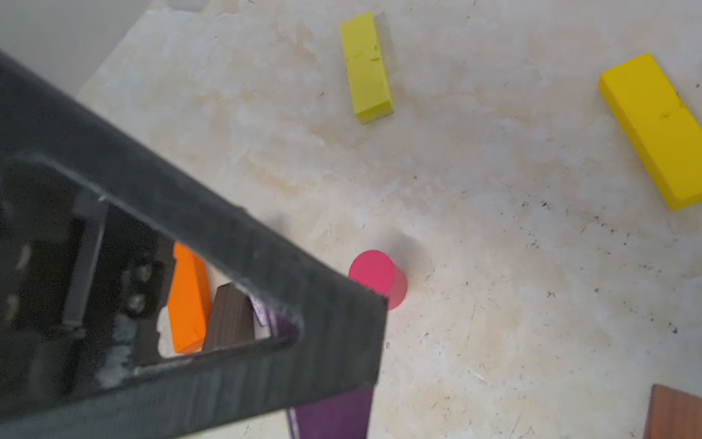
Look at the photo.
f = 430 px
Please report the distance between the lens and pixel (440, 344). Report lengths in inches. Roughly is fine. Maybe 10 inches.
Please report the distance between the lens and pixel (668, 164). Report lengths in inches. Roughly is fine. Maybe 9 inches.
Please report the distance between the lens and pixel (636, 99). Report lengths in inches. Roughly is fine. Maybe 10 inches.
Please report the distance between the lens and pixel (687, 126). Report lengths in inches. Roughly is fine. Maybe 9 inches.
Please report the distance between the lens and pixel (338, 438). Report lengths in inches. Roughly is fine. Maybe 3 inches.
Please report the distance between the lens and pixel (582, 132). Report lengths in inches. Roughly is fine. Maybe 11 inches.
